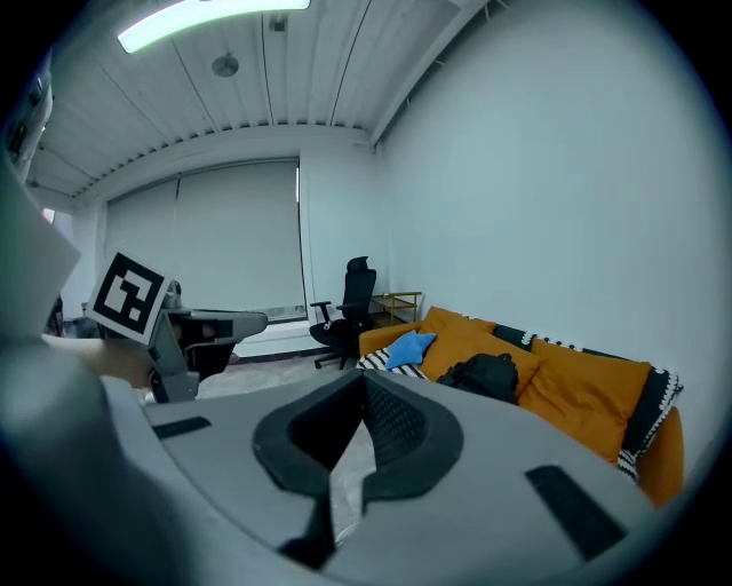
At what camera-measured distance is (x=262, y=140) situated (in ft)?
4.700

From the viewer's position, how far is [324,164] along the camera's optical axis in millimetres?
1803

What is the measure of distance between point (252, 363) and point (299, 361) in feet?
1.923

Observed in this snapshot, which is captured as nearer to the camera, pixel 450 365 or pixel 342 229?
pixel 450 365

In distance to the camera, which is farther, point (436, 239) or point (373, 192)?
point (373, 192)

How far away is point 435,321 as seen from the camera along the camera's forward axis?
114.6 centimetres

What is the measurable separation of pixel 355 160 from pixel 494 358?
2417 millimetres

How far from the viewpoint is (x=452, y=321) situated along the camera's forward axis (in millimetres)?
961

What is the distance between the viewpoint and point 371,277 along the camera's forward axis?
170.4 centimetres

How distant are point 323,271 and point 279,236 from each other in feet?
2.307

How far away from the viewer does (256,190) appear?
1756mm

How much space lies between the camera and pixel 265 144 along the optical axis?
1.510m

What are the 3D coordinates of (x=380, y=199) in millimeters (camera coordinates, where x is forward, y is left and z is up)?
(2029, -197, 1124)

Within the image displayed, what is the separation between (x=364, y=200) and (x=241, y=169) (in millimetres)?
1649

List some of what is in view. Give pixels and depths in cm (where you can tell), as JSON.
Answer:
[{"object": "sofa", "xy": [583, 394]}, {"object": "backpack", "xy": [484, 374], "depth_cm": 52.8}, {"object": "cushion", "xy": [408, 348], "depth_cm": 101.2}]

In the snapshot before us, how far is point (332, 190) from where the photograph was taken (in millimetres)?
1871

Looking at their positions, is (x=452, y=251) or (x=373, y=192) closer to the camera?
(x=452, y=251)

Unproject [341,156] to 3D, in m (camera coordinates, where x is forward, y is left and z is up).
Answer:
(1.846, 0.293, 1.667)
